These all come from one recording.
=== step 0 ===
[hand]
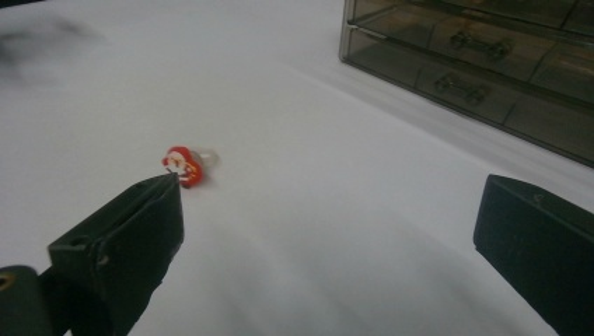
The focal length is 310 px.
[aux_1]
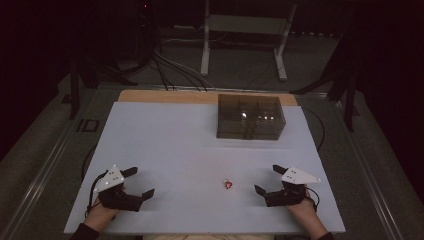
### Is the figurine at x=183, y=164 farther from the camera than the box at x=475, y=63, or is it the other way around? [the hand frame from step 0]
The box

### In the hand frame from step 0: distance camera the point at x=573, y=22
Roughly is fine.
0.17 m

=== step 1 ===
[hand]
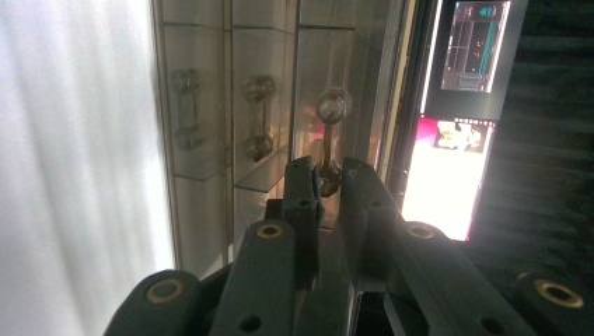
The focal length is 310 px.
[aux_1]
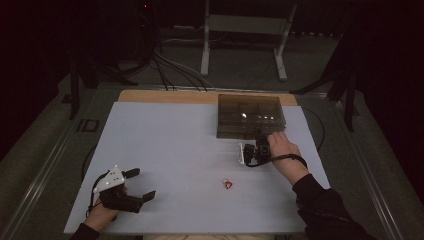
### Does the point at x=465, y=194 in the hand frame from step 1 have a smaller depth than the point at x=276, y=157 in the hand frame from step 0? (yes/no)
No

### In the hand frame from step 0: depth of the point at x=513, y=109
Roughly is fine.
0.21 m

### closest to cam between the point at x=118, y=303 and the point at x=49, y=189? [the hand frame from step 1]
The point at x=49, y=189

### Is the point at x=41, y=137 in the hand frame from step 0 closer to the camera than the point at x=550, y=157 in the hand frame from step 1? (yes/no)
Yes

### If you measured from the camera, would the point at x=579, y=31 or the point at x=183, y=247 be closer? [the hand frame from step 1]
The point at x=183, y=247

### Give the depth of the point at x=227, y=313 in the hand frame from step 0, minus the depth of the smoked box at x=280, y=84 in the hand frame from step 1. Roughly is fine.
0.02 m

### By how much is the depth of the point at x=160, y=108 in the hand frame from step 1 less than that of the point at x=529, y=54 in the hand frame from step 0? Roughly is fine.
0.04 m

